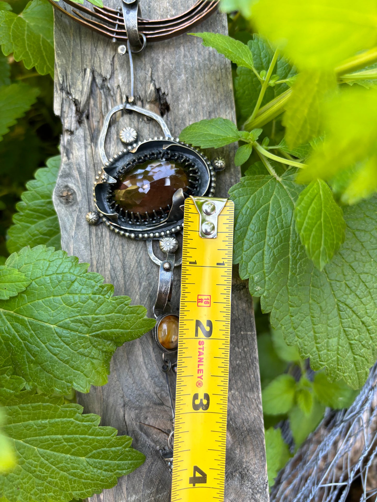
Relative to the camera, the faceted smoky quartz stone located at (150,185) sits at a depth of 18 cm.
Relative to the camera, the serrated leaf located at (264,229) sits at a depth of 17 cm.
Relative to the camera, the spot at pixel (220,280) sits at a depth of 17 cm.
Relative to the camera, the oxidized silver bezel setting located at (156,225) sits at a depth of 18 cm.
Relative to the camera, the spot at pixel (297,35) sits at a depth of 10 cm.
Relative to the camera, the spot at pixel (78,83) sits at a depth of 19 cm.
